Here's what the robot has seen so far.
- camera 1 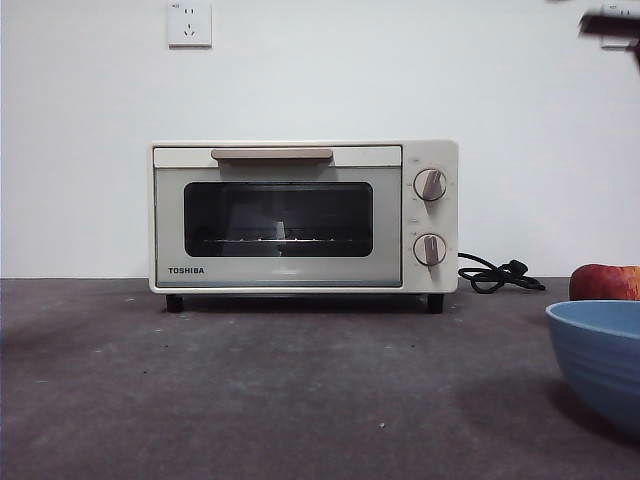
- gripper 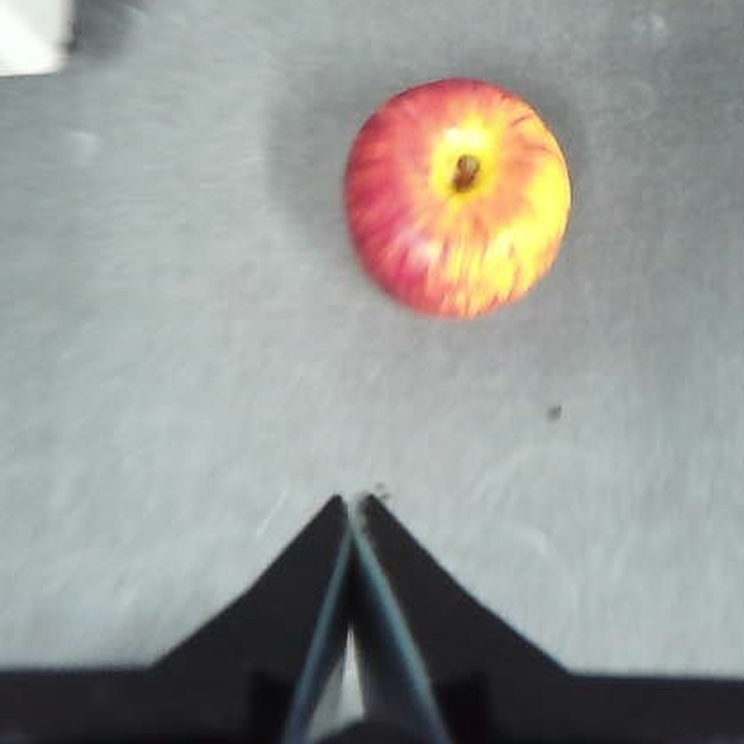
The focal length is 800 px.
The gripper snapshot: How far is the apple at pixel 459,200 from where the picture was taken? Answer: About 243 millimetres from the camera.
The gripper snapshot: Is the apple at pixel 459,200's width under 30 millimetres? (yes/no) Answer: no
